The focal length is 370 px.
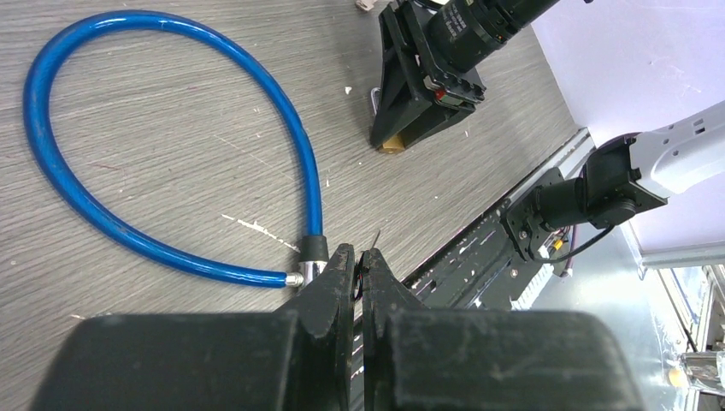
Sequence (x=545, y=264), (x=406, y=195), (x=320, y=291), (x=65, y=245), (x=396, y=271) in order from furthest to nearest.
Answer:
(x=545, y=264)
(x=406, y=195)
(x=396, y=271)
(x=65, y=245)
(x=320, y=291)

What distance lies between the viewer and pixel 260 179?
0.292 metres

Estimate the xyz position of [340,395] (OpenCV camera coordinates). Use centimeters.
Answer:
(-0.4, 3.5, 6.8)

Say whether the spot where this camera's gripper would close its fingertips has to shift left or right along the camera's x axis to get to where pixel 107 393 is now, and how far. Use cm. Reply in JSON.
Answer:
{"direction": "left", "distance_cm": 1.8}

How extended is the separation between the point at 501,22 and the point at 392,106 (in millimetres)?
111

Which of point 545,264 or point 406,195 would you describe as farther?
point 545,264

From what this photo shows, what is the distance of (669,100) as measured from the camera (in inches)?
24.54

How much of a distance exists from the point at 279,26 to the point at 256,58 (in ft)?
0.155

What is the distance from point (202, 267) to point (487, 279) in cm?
31.8

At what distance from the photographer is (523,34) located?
2.160 feet

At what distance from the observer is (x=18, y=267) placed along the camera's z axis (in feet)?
0.647

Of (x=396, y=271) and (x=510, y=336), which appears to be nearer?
(x=510, y=336)

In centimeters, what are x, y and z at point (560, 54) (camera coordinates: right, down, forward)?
(37.3, -28.9, 69.0)

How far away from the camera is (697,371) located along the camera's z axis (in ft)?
2.268

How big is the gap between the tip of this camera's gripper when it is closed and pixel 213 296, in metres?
0.149

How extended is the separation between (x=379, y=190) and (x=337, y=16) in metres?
0.190

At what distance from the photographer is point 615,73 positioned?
2.136 feet

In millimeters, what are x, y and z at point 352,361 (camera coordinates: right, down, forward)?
(-3, 46, 111)

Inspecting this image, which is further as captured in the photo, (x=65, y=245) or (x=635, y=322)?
(x=635, y=322)

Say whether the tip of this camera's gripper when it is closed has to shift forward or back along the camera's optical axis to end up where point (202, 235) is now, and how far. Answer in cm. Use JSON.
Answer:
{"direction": "forward", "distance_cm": 10.8}

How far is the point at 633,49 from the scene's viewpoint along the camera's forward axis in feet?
2.034

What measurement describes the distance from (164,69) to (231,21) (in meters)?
0.078

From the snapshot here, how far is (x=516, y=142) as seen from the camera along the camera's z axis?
0.551 m

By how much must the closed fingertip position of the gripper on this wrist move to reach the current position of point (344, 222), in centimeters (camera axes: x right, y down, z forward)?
(-1.4, -0.5, 18.2)

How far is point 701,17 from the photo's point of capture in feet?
1.815

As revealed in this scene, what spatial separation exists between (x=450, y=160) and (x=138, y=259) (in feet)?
1.112

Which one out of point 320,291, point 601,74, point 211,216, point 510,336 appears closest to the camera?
point 510,336
